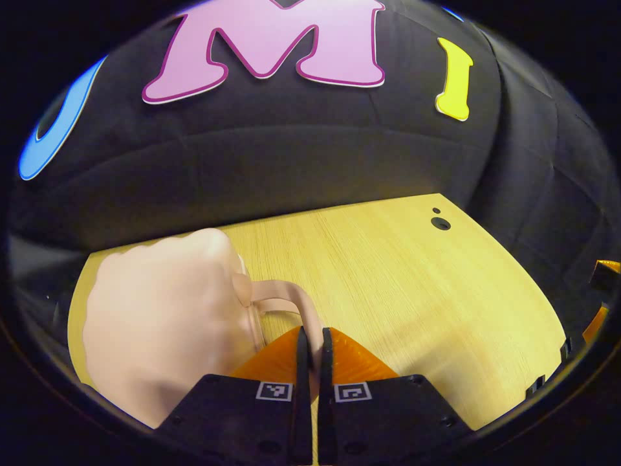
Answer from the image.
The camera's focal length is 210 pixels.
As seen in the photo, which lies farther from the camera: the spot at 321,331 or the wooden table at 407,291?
The wooden table at 407,291
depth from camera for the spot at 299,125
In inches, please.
Approximately 11.5 in
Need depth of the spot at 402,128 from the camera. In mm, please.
Approximately 350 mm
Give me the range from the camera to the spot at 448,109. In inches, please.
Approximately 12.9 in
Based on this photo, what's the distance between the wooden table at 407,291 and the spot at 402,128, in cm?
Approximately 36.3 cm
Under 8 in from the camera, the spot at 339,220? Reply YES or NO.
NO
